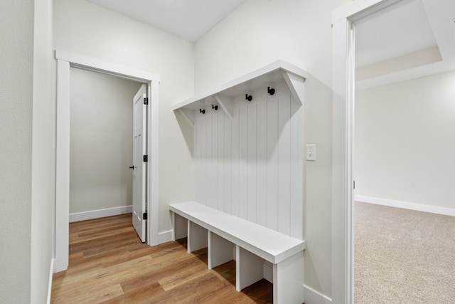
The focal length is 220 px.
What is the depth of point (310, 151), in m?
1.606
